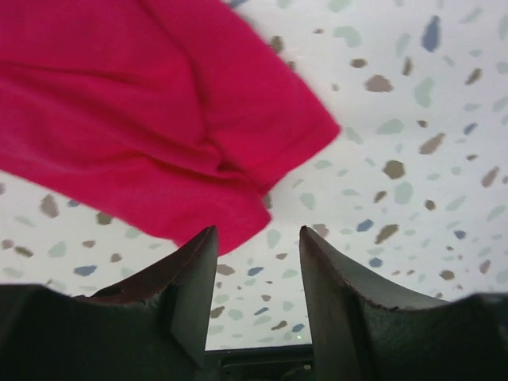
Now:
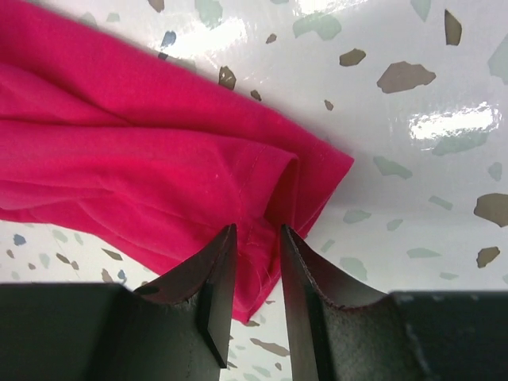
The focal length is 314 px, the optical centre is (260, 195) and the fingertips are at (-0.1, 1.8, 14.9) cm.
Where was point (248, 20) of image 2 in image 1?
[307, 12]
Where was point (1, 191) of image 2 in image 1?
out of view
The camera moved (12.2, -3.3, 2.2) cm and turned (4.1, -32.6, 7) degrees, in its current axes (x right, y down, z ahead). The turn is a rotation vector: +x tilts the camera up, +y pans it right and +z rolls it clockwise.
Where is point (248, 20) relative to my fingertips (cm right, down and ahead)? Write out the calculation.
In image 1: (307, 12)
Lens distortion: small
Without the rotation = (307, 12) rotated by (-4.1, 32.6, -7) degrees = (494, -21)
Parallax in x = 494 - 248 = 246 px
Pixels from centre = 494 - 260 = 234 px
Depth = (focal length * move right - pixels from centre * move ahead) / parallax = (314 * 12.2 - 234 * 2.2) / 246 = (3830.8 - 514.8) / 246 = 3316 / 246 = 13.5 cm
Right of the camera = (x - centre x) * depth / focal length = (248 - 260) * 13.5 / 314 = -0.5 cm
Down from the camera = (y - centre y) * depth / focal length = (20 - 195) * 13.5 / 314 = -7.5 cm
Offset = (right, down, depth) - fingertips = (-0.5, -7.5, 13.5) - (-0.1, 1.8, 14.9) = (-0.4, -9.3, -1.4) cm
Would the fingertips close on that exact spot? no
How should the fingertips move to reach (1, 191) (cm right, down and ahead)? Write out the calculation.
In image 1: out of view, so can't triangulate
Depth by eye ~ 19.4 cm
Right of the camera ~ -16.3 cm
Down from the camera ~ -0.2 cm
Offset = (right, down, depth) - fingertips = (-16.3, -0.2, 19.4) - (-0.1, 1.8, 14.9) = (-16.2, -2.0, 4.5) cm
Would the fingertips close on that exact spot? no
